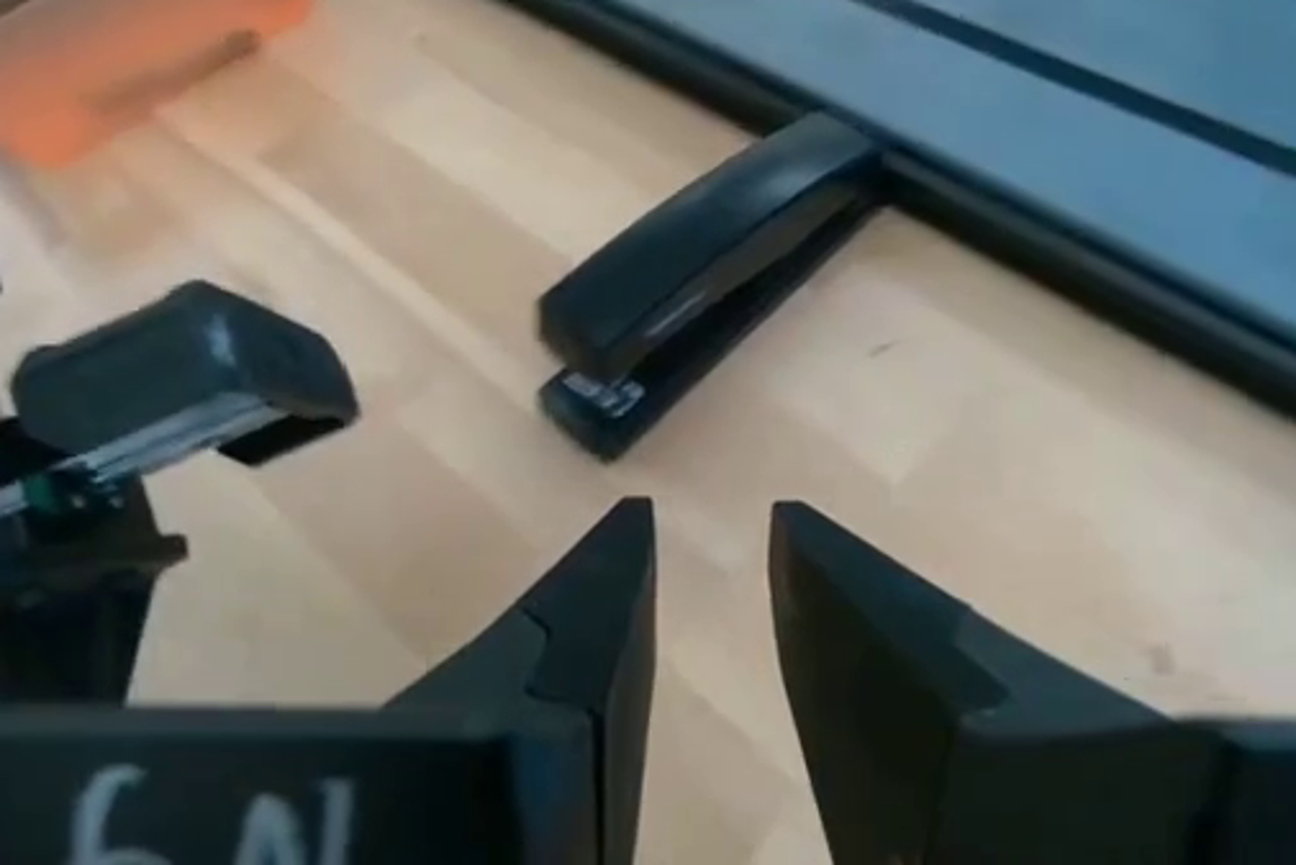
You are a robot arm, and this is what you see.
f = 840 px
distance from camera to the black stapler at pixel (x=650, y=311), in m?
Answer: 0.252
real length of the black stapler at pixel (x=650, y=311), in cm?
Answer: 15.0
